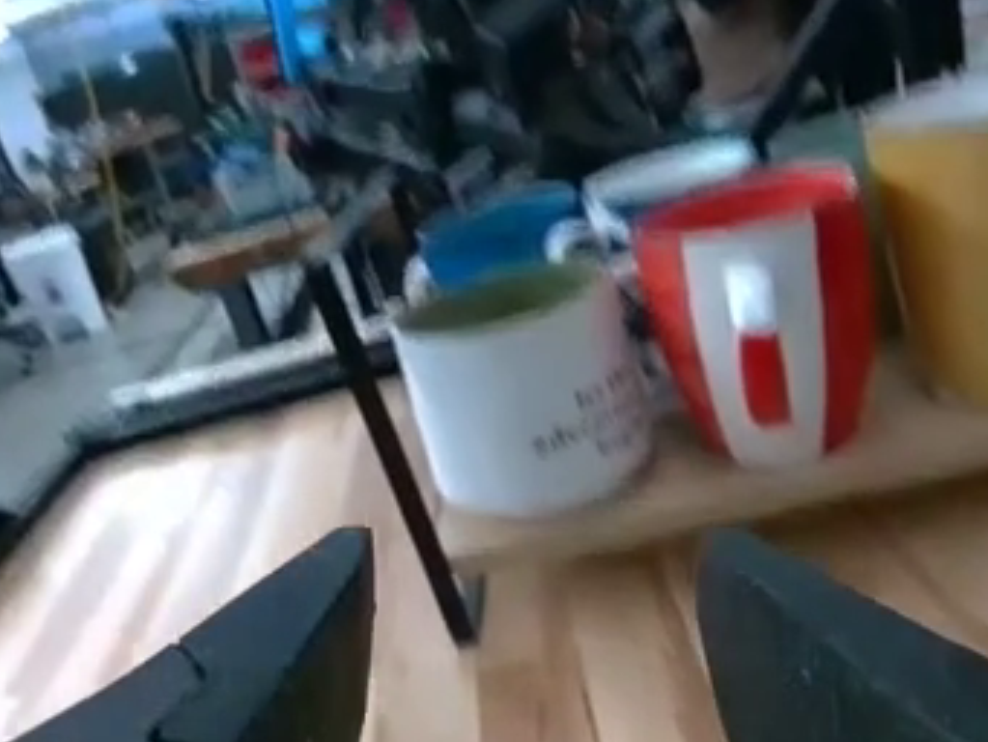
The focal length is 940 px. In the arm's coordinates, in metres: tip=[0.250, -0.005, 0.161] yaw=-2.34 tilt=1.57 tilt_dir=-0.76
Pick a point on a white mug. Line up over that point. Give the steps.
White mug: pixel (520, 360)
Where the gripper would land: below the image
Error right in the image ≈ -0.006 m
Error up in the image ≈ 0.253 m
Image right, in the arm's axes = (cos(yaw), sin(yaw)) = (cos(-2.34), sin(-2.34)) = (-0.696, -0.718)
Image up, in the arm's axes = (-sin(yaw), cos(yaw)) = (0.718, -0.696)
Move = error right · image right + error up · image up = -0.006 · (-0.696, -0.718) + 0.253 · (0.718, -0.696) = (0.186, -0.172) m
Target = tip + move = (0.250, -0.005) + (0.186, -0.172) = (0.436, -0.177) m
Length of the move = √(0.186² + (-0.172)²) = 0.253 m
Lined up to begin with (within 0.02 m)? 0.253 ≥ 0.02, so no
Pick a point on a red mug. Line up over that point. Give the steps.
Red mug: pixel (757, 282)
Where the gripper would land: below the image
Error right in the image ≈ 0.082 m
Error up in the image ≈ 0.229 m
Image right, in the arm's axes = (cos(yaw), sin(yaw)) = (cos(-2.34), sin(-2.34)) = (-0.696, -0.718)
Image up, in the arm's axes = (-sin(yaw), cos(yaw)) = (0.718, -0.696)
Move = error right · image right + error up · image up = 0.082 · (-0.696, -0.718) + 0.229 · (0.718, -0.696) = (0.107, -0.218) m
Target = tip + move = (0.250, -0.005) + (0.107, -0.218) = (0.357, -0.223) m
Length of the move = √(0.107² + (-0.218)²) = 0.243 m
Lined up to begin with (within 0.02 m)? 0.243 ≥ 0.02, so no
